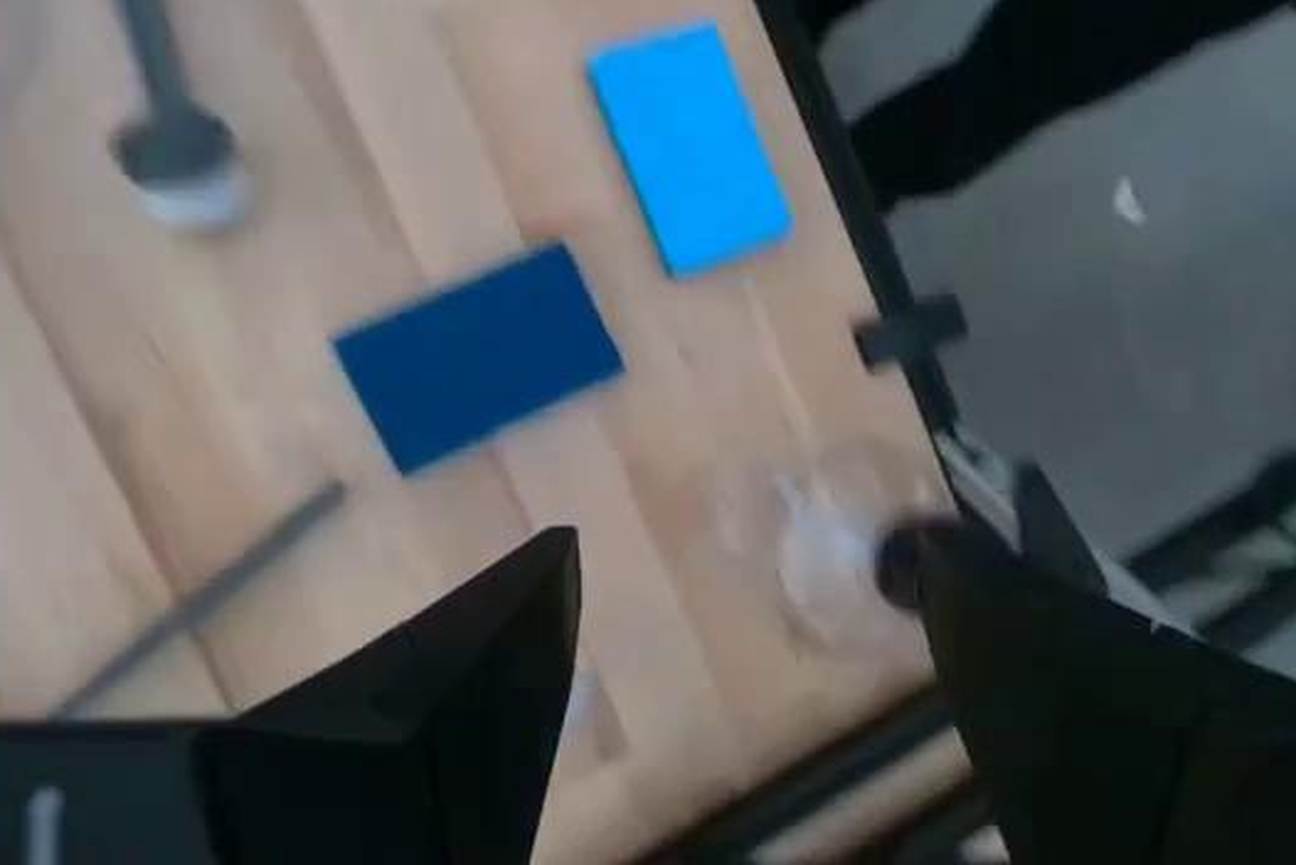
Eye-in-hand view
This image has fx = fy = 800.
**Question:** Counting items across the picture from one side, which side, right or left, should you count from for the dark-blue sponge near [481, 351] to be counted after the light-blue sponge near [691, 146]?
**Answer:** right

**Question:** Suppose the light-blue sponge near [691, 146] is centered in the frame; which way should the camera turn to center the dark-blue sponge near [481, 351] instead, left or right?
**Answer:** left

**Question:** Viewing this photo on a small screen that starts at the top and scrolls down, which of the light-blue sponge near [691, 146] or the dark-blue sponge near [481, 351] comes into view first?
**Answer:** the light-blue sponge

